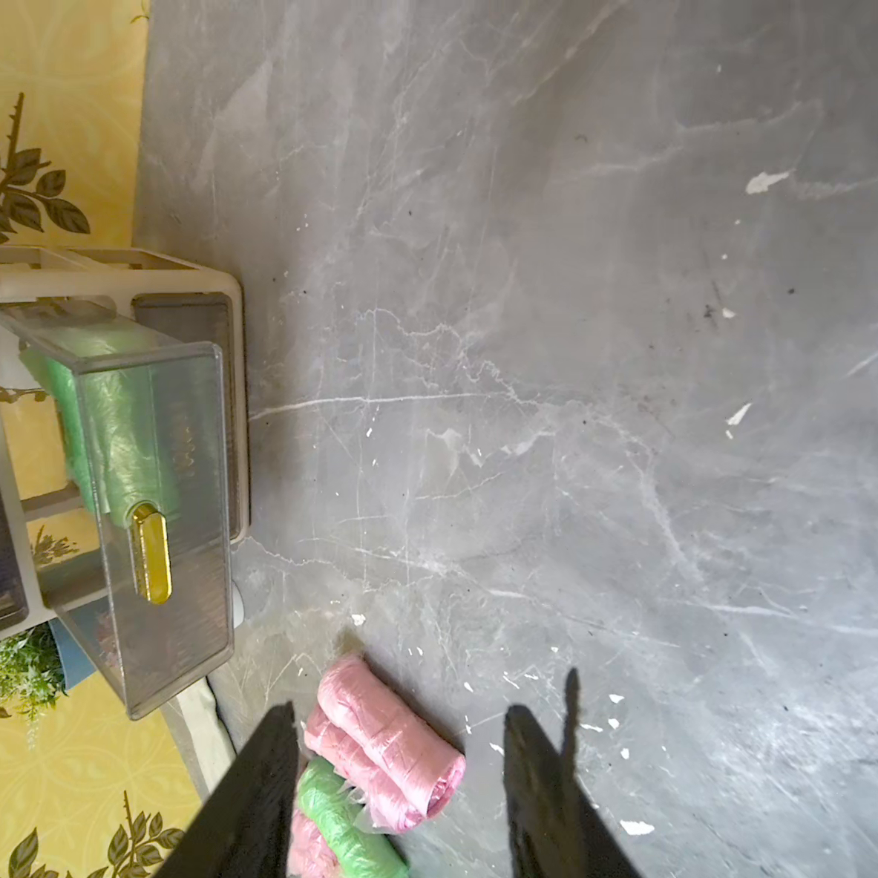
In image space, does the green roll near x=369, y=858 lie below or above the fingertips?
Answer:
In the image, the green roll near x=369, y=858 is below the fingertips.
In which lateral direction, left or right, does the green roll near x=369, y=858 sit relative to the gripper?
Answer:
left
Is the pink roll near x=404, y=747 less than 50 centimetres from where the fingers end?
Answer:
Yes
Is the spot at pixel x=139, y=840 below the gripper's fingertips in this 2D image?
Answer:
Yes.
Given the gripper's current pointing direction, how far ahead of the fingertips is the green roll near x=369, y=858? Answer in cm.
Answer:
14.5 centimetres more.
